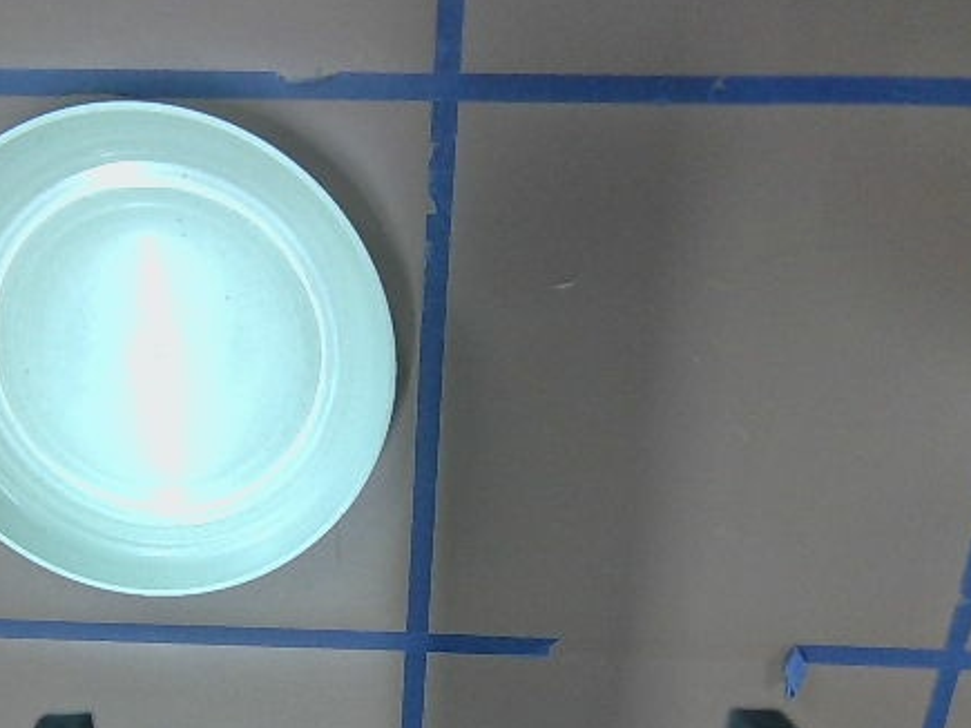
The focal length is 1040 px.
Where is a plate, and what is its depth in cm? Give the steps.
Location: (143, 336)
Endpoints: (143, 103), (143, 592)
Span in the image = 592 - 103 = 489 px
Physical span ~ 19.5 cm
Depth = focal length * physical span / span in the image = 1040 * 19.5 / 489 = 41.5 cm
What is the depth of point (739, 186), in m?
0.395
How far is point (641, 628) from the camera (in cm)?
46.6
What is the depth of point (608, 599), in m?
0.461
